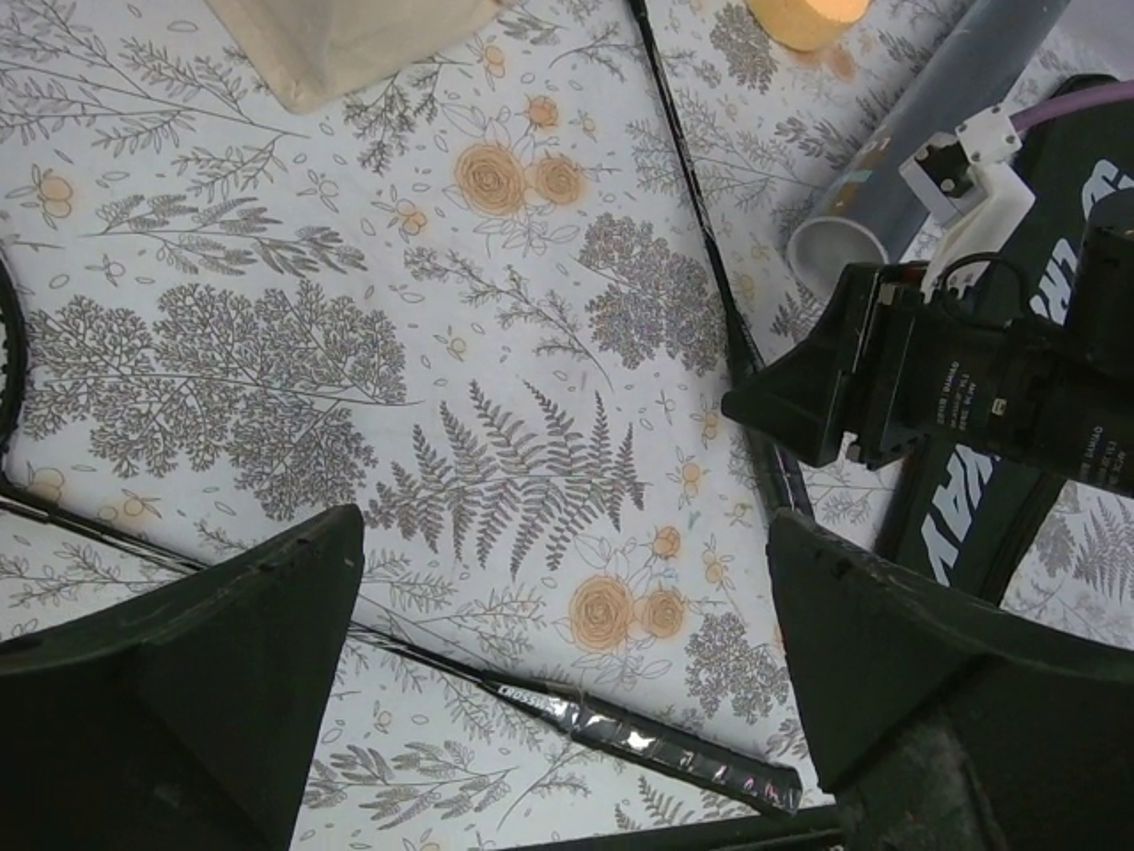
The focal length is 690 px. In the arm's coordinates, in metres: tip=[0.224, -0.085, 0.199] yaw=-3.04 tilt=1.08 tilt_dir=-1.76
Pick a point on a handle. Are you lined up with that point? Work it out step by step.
Handle: pixel (769, 788)
Spot straight below the gripper: (366, 522)
Offset right in the picture ≈ 0.222 m
Offset up in the picture ≈ -0.144 m
Picture right, in the arm's axes = (cos(yaw), sin(yaw)) = (cos(-3.04), sin(-3.04)) = (-0.995, -0.101)
Picture up, in the arm's axes = (-sin(yaw), cos(yaw)) = (0.101, -0.995)
Move = offset right × picture right + offset up × picture up = 0.222 × (-0.995, -0.101) + (-0.144) × (0.101, -0.995) = (-0.235, 0.121) m
New position = tip + move = (0.224, -0.085) + (-0.235, 0.121) = (-0.011, 0.036) m
Distance to move = √((-0.235)² + 0.121²) = 0.264 m
Lined up (within 0.02 m)? 0.264 ≥ 0.02, so no
